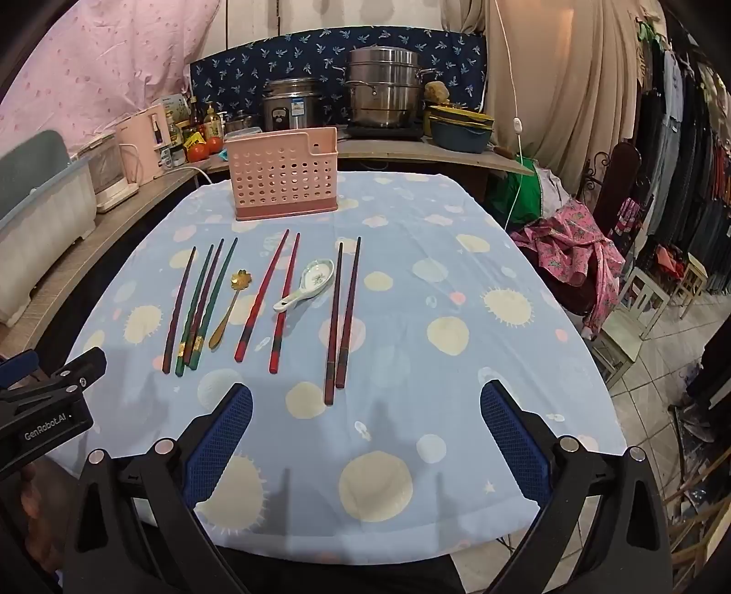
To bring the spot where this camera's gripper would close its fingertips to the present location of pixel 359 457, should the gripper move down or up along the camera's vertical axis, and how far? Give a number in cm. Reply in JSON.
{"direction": "down", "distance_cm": 7.5}

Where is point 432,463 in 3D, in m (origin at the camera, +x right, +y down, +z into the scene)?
(0.049, 0.117, 0.185)

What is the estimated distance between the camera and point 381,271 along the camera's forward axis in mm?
350

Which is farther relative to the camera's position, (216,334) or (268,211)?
(268,211)

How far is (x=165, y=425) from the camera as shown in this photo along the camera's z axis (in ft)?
0.623

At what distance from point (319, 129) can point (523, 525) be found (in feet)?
1.946

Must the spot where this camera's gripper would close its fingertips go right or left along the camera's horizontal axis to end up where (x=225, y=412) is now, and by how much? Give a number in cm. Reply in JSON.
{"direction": "left", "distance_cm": 5.2}

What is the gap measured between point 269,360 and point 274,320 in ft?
0.170

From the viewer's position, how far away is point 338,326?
0.285 meters

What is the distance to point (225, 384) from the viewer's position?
0.229 m

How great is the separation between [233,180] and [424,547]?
1.742ft

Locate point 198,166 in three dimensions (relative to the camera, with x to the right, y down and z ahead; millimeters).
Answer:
(-508, -422, 663)

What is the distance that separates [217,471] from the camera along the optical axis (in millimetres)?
73

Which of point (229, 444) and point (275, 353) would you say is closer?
point (229, 444)

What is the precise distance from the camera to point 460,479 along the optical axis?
6.85 inches

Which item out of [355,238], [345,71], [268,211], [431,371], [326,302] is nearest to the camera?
[431,371]

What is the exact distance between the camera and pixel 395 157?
2.453 ft

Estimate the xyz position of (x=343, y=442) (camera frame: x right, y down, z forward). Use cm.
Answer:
(-1.8, 10.3, 19.8)

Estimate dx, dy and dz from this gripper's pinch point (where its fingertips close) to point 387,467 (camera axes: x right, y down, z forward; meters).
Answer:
(0.014, 0.081, 0.054)

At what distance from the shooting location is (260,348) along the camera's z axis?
0.260 m

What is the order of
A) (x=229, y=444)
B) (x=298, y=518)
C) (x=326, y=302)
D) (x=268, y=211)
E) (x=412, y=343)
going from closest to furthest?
(x=229, y=444)
(x=298, y=518)
(x=412, y=343)
(x=326, y=302)
(x=268, y=211)

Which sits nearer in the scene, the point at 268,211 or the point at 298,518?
the point at 298,518

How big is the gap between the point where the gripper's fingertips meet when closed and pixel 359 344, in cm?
13.9

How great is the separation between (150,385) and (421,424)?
263mm

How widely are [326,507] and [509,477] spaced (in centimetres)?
14.0

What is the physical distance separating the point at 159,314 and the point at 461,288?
37.8cm

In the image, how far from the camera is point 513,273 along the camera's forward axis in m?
0.360
